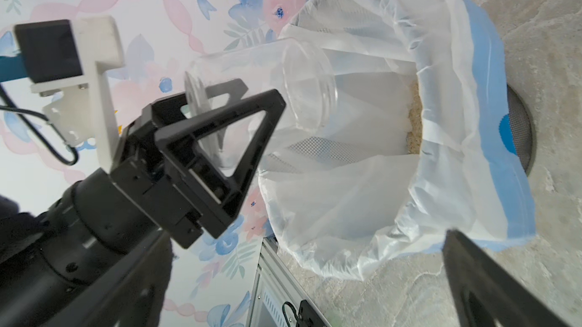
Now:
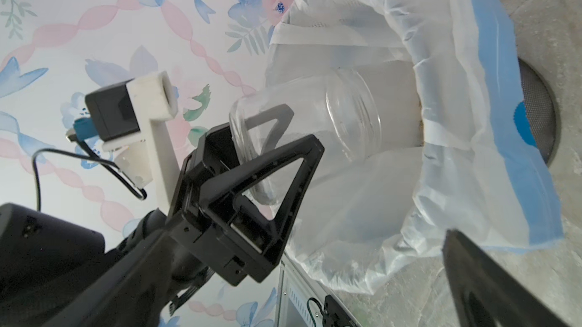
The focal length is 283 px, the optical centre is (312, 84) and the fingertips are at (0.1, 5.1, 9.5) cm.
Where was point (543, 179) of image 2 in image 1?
[521, 183]
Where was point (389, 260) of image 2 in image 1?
[382, 247]
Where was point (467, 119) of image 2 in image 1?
[460, 124]
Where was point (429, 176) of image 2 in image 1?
[425, 170]
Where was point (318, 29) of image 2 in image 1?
[324, 34]
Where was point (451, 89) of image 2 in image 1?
[448, 95]
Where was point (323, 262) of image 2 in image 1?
[315, 252]
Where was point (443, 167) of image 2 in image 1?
[437, 162]
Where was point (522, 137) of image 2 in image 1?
[505, 145]
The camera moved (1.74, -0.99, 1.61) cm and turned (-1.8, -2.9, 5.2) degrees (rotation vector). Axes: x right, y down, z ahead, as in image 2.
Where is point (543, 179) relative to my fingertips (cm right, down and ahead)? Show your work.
In image 1: (521, 183)
Lens distortion: small
Without the rotation = (521, 183) rotated by (1.8, 2.9, -5.2) degrees = (550, 156)
Disparity in y = 156 − 179 = -23 px
Pixels from centre = 156 − 84 = 72 px
Depth = (focal length × move down − pixels from centre × move ahead) ÷ disparity = (283 × (-0.99) − 72 × 1.61) ÷ (-23) = (-280.17 − 115.92) ÷ (-23) = -396.09 ÷ (-23) = 17.2 cm
Right of the camera ≈ 14.1 cm
Down from the camera ≈ 5.4 cm
From the fingertips = (right, down, depth) − fingertips = (14.1, 5.4, 17.2) − (0.1, 5.1, 9.5) = (14.0, 0.3, 7.7) cm
Would closing now pinch that exact spot? no
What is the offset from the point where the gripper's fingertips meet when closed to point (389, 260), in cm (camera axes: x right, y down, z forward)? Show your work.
In image 1: (382, 247)
Lens distortion: small
Without the rotation = (382, 247) rotated by (1.8, 2.9, -5.2) degrees = (410, 230)
Disparity in y = 230 − 260 = -30 px
Pixels from centre = 230 − 84 = 146 px
Depth = (focal length × move down − pixels from centre × move ahead) ÷ disparity = (283 × (-0.99) − 146 × 1.61) ÷ (-30) = (-280.17 − 235.06) ÷ (-30) = -515.23 ÷ (-30) = 17.2 cm
Right of the camera ≈ 4.7 cm
Down from the camera ≈ 10.0 cm
From the fingertips = (right, down, depth) − fingertips = (4.7, 10.0, 17.2) − (0.1, 5.1, 9.5) = (4.6, 4.9, 7.7) cm
Would closing now pinch that exact spot? no
